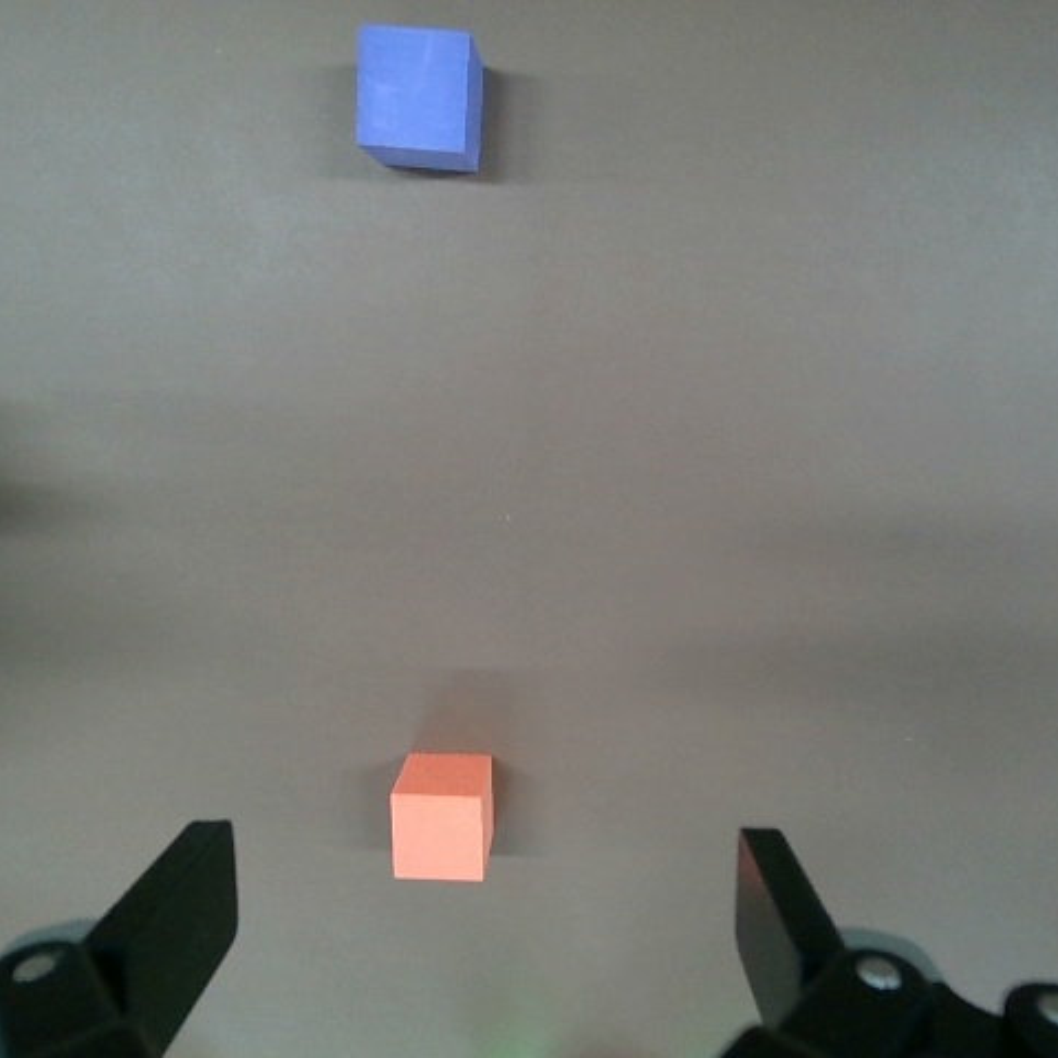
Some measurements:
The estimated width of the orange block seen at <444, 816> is 6.9 cm.
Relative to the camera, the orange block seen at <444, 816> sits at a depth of 56.6 cm.
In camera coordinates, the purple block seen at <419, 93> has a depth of 45.6 cm.
